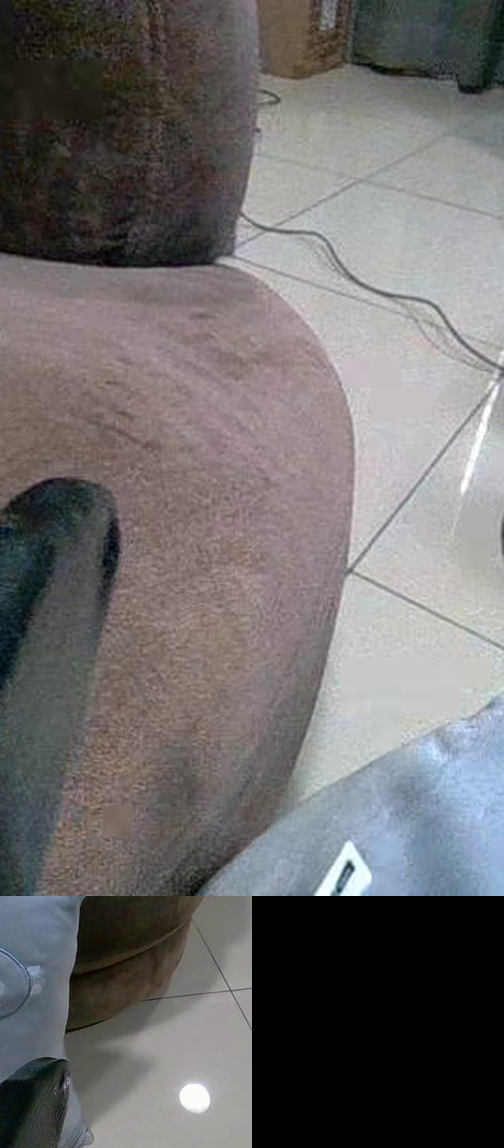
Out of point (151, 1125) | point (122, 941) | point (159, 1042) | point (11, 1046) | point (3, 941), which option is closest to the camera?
point (3, 941)

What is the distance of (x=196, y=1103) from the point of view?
1.985ft

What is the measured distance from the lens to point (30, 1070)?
0.286ft

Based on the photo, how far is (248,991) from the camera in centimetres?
80.9

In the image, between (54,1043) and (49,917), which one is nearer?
(49,917)

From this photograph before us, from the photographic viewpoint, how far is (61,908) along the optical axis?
309 mm

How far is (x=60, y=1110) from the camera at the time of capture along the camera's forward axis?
3.79 inches

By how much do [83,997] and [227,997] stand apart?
393mm

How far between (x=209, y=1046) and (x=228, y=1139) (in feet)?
0.670

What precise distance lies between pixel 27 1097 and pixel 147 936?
0.472 meters

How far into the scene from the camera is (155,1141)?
55.4 centimetres

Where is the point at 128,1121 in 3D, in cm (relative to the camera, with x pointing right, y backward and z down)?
(0.4, -57.3, 17.7)

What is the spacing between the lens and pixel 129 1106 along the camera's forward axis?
0.591 m

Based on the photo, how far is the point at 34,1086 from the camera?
7.7cm

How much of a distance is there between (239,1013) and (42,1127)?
2.446ft

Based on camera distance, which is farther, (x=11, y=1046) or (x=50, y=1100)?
(x=11, y=1046)

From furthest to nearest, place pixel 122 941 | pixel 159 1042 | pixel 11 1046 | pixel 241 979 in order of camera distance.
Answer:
pixel 241 979
pixel 159 1042
pixel 122 941
pixel 11 1046

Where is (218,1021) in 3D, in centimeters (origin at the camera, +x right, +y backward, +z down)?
(21.3, -74.6, -0.2)

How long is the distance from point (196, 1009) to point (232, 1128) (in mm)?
294

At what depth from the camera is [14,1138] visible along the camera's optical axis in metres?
0.064

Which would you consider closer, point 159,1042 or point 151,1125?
point 151,1125

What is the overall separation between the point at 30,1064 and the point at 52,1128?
0.019 metres

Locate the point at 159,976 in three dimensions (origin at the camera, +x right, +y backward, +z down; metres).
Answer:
(0.066, -0.666, -0.091)
